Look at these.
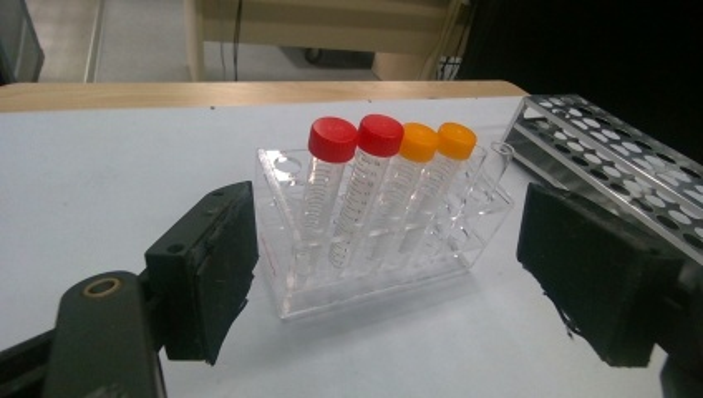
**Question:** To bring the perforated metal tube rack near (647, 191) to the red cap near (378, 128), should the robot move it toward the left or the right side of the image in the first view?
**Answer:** left

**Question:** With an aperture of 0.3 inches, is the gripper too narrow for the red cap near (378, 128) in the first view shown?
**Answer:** yes

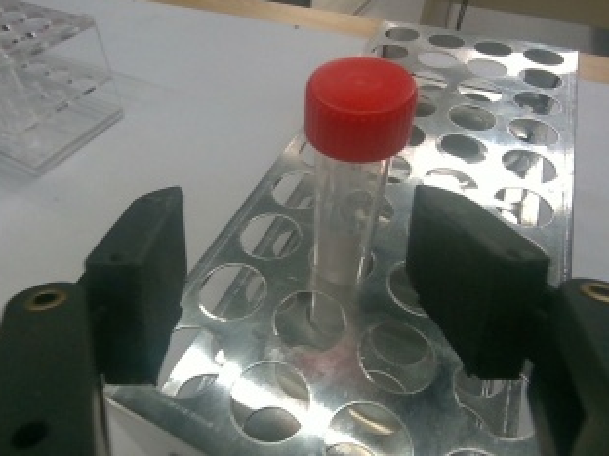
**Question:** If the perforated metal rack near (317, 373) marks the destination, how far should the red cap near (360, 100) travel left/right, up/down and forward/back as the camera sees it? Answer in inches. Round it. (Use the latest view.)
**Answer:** left 0 inches / down 2 inches / forward 1 inch

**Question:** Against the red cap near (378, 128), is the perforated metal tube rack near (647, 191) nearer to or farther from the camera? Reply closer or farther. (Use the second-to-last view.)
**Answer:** farther

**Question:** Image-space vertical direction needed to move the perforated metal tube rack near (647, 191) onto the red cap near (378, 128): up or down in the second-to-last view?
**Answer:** up

